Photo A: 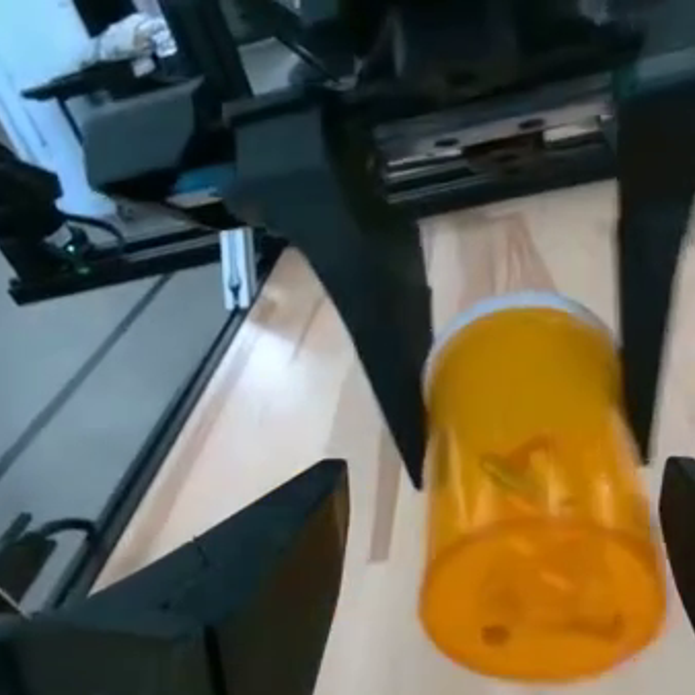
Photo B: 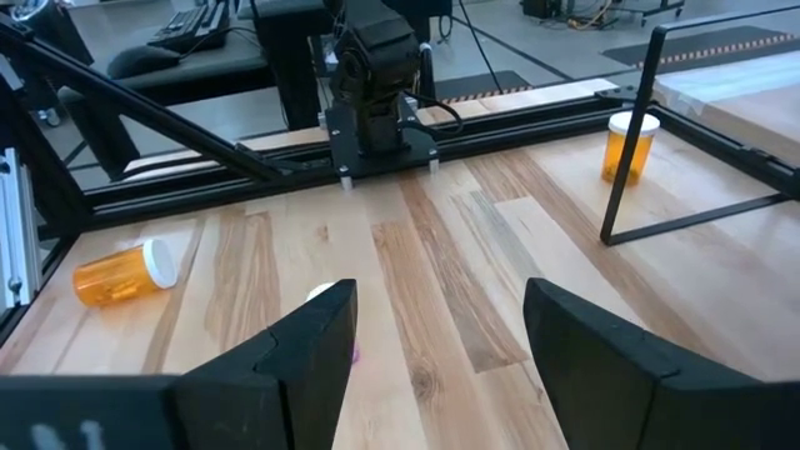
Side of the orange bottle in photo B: left.
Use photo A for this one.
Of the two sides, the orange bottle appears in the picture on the right.
